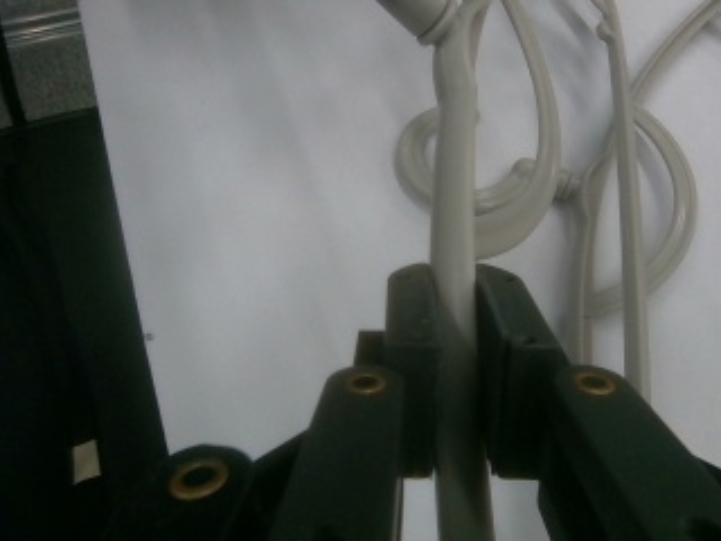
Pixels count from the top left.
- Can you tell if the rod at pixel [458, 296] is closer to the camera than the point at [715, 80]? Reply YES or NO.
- YES
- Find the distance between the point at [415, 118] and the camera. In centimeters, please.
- 23 centimeters.
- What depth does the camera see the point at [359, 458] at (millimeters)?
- 55 millimeters or so.
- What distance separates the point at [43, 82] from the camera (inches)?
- Roughly 42 inches from the viewpoint.
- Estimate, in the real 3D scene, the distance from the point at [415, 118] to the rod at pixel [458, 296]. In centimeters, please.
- Somewhere around 16 centimeters.
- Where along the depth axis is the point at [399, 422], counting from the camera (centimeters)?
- The depth is 6 centimeters.
